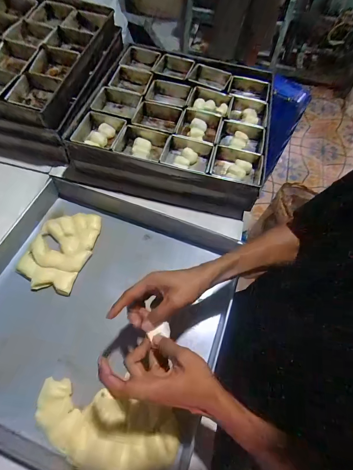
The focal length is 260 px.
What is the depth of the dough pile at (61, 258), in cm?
56.2
